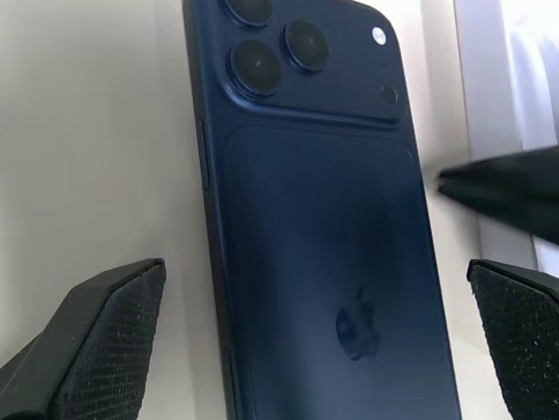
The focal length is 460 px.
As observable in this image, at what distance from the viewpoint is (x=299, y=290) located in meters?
0.114

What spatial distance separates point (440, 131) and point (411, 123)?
31 mm

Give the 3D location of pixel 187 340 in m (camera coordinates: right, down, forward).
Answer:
(-0.021, 0.030, 0.103)

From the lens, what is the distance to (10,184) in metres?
0.092

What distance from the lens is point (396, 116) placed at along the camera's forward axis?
0.151 m

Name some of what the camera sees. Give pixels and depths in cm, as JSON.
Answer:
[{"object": "dark navy phone", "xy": [334, 302], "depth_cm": 12.0}]

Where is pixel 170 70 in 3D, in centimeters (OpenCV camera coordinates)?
(-2.8, -3.6, 11.8)

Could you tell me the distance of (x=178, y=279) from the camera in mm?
106

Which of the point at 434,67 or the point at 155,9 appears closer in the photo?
the point at 155,9

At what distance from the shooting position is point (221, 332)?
0.105 m

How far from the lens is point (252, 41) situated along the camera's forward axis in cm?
12.1

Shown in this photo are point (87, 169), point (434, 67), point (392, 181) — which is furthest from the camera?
point (434, 67)

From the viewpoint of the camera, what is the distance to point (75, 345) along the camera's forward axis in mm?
62

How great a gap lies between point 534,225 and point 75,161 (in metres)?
0.135

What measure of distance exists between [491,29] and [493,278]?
0.475ft

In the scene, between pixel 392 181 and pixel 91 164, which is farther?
pixel 392 181

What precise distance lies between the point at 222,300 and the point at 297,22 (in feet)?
0.266

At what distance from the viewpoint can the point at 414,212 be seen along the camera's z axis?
0.479ft
